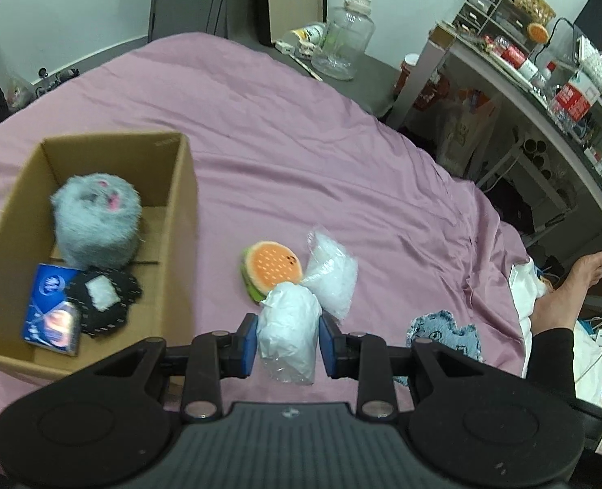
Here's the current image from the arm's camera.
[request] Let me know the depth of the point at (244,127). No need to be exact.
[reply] 41 cm.
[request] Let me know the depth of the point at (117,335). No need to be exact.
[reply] 21 cm.
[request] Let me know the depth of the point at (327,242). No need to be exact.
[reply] 29 cm.
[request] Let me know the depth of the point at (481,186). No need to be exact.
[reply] 80 cm.
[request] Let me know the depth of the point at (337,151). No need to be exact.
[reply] 44 cm.
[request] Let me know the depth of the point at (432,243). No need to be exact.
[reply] 39 cm.
